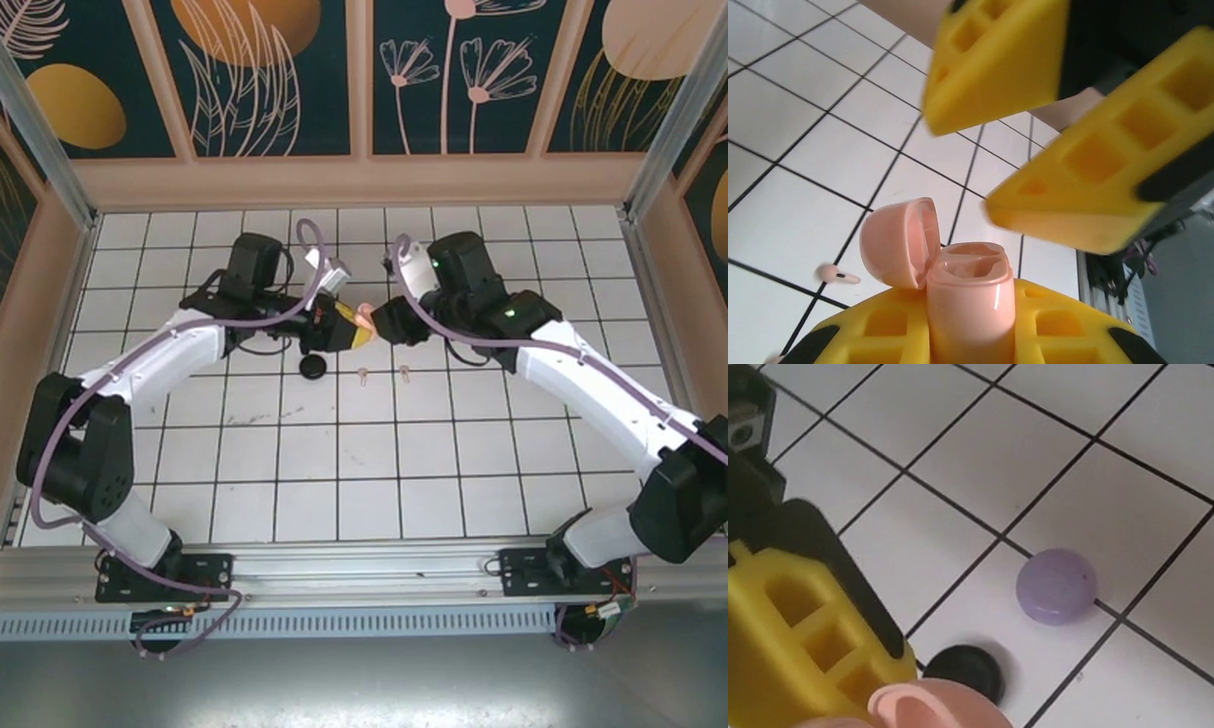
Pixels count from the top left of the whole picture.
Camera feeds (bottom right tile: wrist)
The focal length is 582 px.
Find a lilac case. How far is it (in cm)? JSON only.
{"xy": [1057, 586], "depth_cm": 34.5}
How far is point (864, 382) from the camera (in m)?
0.477
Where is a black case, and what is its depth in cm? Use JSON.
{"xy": [966, 668], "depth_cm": 33.6}
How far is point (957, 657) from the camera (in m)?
0.340
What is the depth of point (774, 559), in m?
0.111
